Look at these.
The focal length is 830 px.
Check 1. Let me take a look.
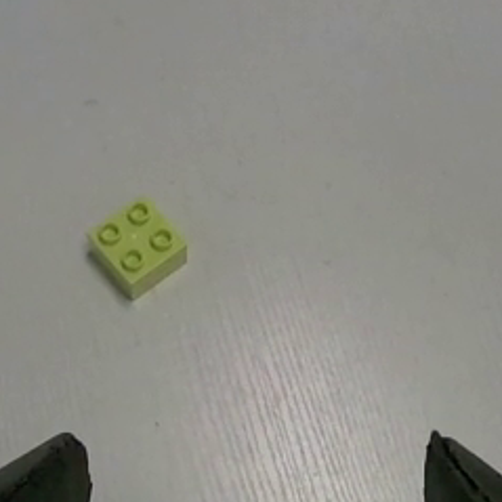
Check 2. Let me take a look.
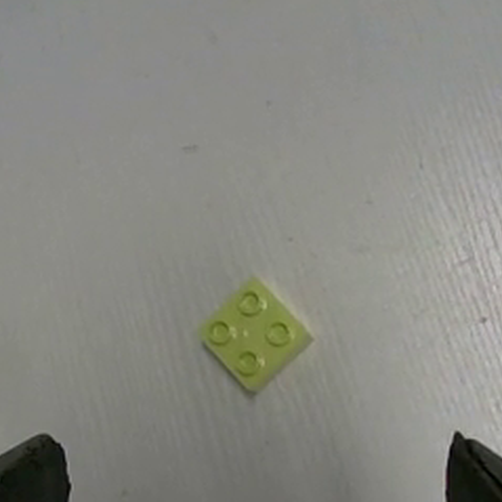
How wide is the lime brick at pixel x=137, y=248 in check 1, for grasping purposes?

1.4 inches.

